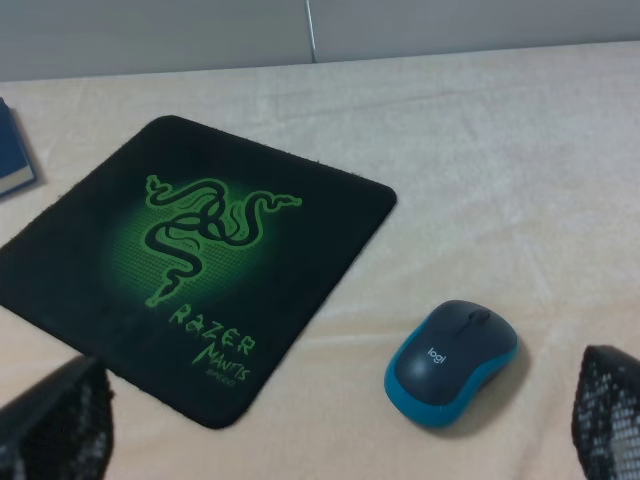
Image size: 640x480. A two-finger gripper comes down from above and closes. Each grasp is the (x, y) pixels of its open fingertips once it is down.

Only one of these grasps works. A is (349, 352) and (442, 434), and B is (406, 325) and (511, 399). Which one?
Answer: B

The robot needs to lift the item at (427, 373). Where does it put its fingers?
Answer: [[402, 334], [503, 402]]

